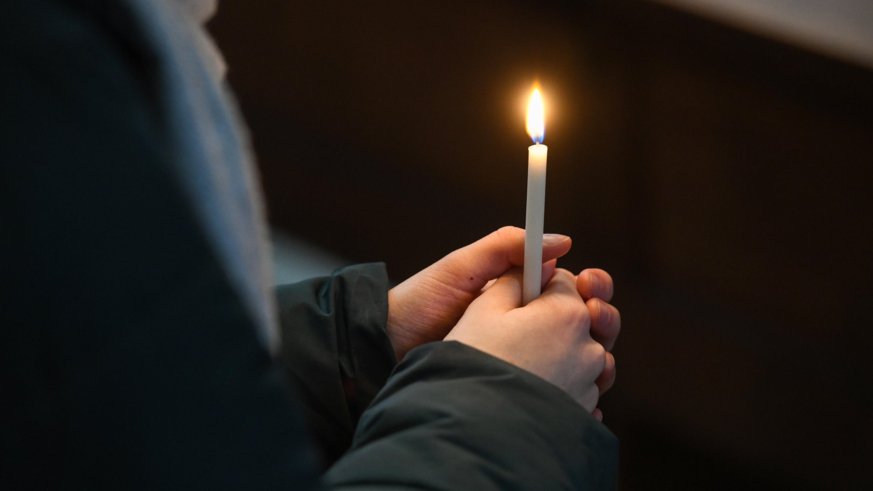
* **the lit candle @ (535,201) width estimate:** 8 mm.
